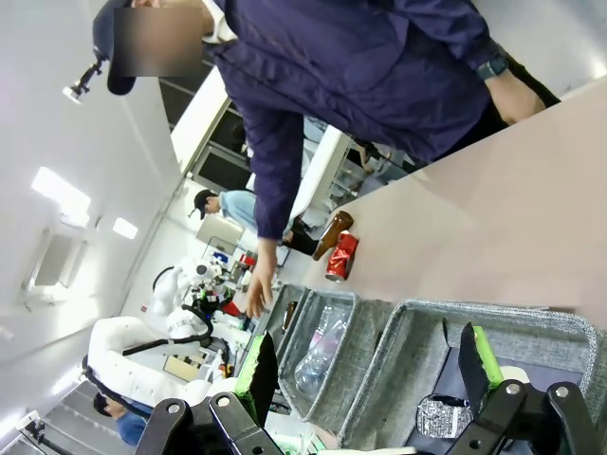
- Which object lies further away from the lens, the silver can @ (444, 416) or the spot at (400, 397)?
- the spot at (400, 397)
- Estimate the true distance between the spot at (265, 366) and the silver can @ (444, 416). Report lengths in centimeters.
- about 27 cm
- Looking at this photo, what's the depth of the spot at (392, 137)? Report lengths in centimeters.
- about 69 cm
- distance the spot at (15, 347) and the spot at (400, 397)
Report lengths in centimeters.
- about 325 cm
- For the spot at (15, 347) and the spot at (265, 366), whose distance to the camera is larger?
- the spot at (15, 347)
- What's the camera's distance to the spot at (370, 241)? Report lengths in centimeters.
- about 80 cm
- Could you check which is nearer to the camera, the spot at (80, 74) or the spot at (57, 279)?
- the spot at (80, 74)
